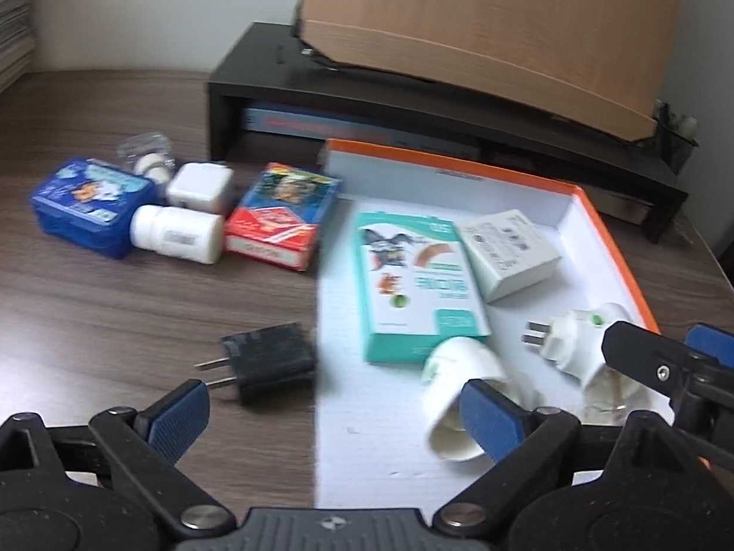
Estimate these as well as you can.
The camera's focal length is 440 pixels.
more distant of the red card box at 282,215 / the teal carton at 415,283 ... red card box
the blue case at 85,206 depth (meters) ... 0.261
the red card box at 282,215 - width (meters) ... 0.060
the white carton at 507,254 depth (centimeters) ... 29.6
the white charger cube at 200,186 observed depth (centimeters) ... 29.8
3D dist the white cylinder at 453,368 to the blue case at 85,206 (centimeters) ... 25.1
